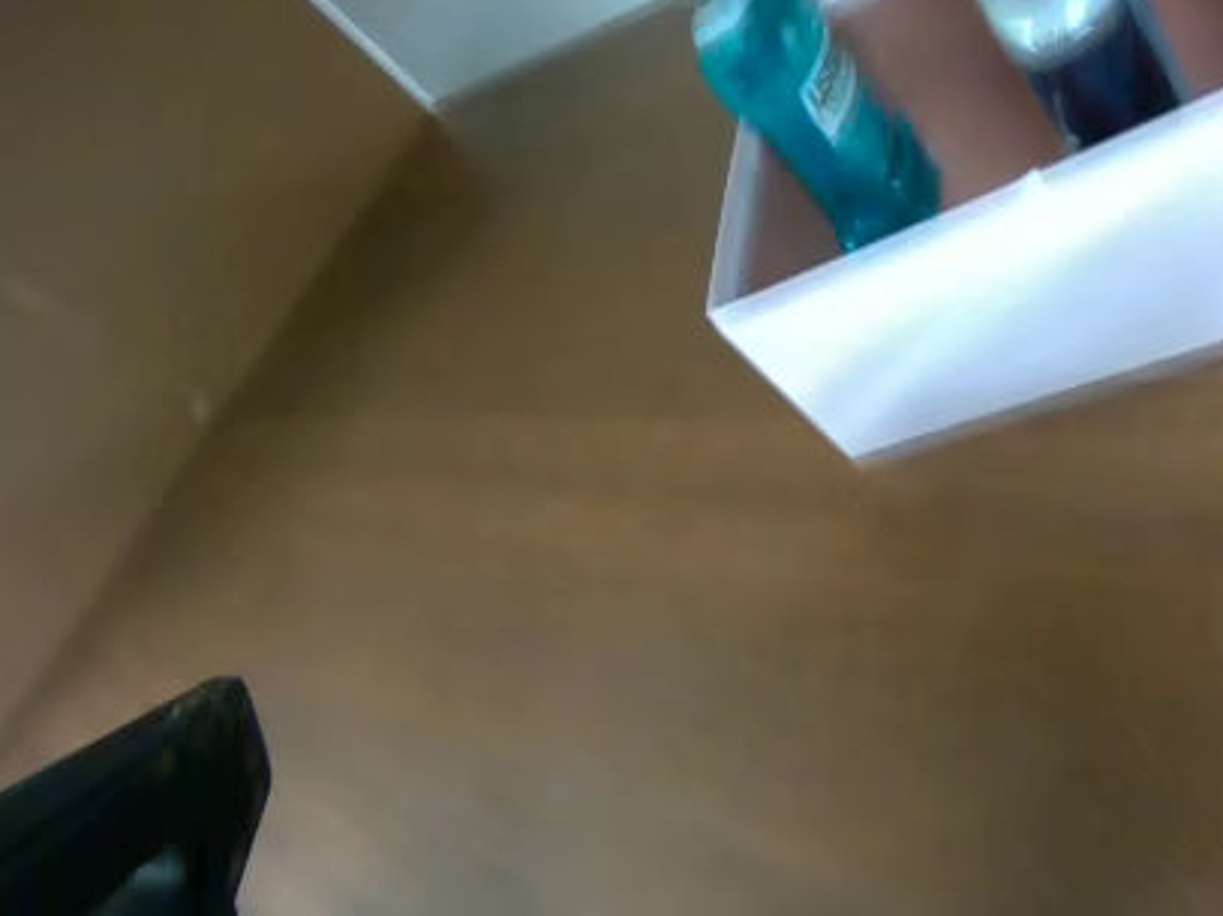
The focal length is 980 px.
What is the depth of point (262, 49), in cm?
100.5
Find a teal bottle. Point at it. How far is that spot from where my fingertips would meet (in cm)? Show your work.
Where the fingertips would meet: at (728, 729), depth ≈ 9.5 cm
Teal bottle: at (776, 61), depth ≈ 35.3 cm
Forward = object depth - fingertip depth = 35.3 - 9.5 = 25.8 cm
Right of the fingertips ≈ 1.7 cm
Down from the fingertips ≈ -14.7 cm
Straight-line distance = sqrt(forward^2 + right^2 + down^2) = sqrt(25.8^2 + 1.7^2 + (-14.7)^2) = 29.7 cm
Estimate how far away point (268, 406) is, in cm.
85.4
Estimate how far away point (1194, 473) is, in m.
0.286
